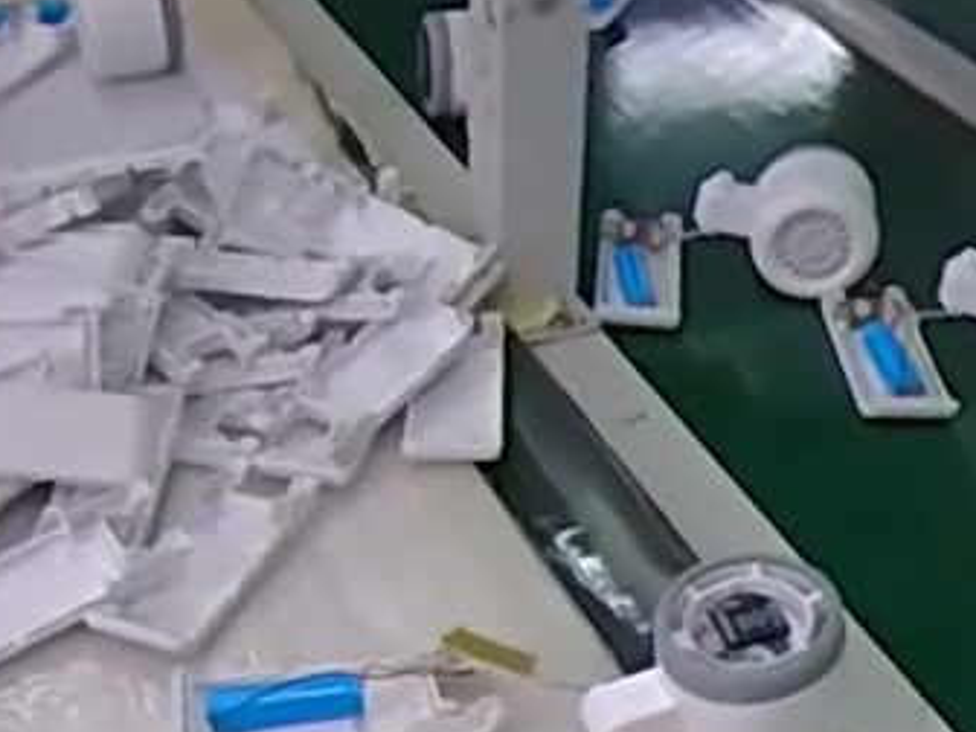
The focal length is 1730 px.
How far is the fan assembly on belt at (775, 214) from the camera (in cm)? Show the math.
Opposite edges: (596, 270), (879, 212)
Physical size ≈ 13.5 cm
Size in pixels = √((879 − 596)² + (270 − 212)²) = 289 px
Distance = focal length × physical size / size in pixels = 1730 × 13.5 / 289 = 80.8 cm
